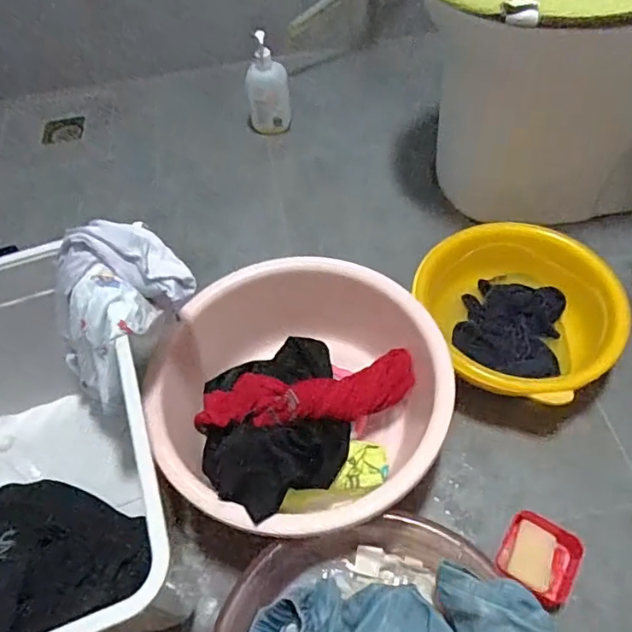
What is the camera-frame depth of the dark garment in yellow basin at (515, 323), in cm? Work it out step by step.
Edges: (452, 334), (560, 334)
Actual size parallel to the image plane ≈ 17.5 cm
Apparent size = 560 - 452 = 108 px
Focal length ≈ 560 px
Distance = focal length * actual size / apparent size = 560 * 17.5 / 108 = 90.7 cm
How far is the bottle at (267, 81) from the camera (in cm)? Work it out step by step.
Edges: (261, 29), (272, 134)
Actual size parallel to the image plane ≈ 22.8 cm
Apparent size = sqrt((272 - 261)^2 + (134 - 29)^2) = 106 px
Distance = focal length * actual size / apparent size = 560 * 22.8 / 106 = 120.5 cm
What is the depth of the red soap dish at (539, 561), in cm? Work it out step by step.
Edges: (502, 540), (575, 580)
Actual size parallel to the image plane ≈ 10.5 cm
Apparent size = sqrt((575 - 502)^2 + (580 - 540)^2) = 83 px
Distance = focal length * actual size / apparent size = 560 * 10.5 / 83 = 70.8 cm
